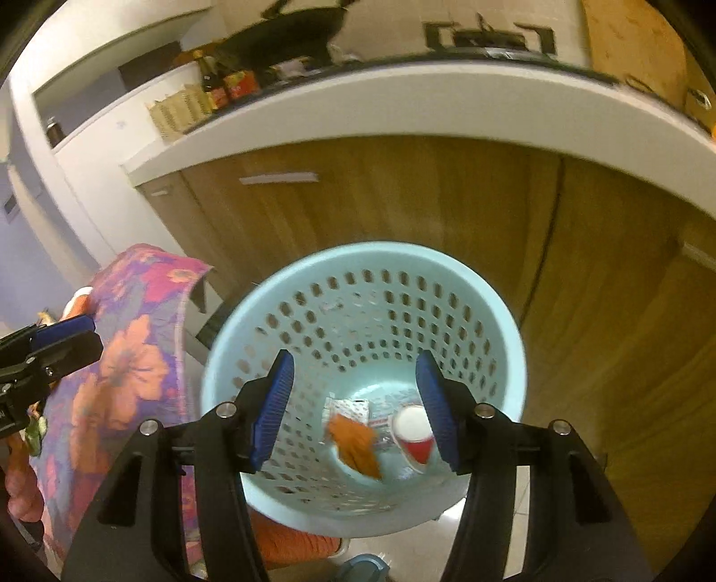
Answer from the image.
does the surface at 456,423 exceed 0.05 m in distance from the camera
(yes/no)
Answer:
Yes.
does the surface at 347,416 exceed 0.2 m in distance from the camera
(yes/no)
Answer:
Yes.
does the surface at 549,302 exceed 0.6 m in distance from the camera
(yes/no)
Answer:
No.
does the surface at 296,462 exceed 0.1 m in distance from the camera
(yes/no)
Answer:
Yes.
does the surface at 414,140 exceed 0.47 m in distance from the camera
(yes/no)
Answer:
No.
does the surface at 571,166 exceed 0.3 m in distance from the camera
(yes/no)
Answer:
No.
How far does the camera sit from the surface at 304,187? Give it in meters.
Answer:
0.312 m.
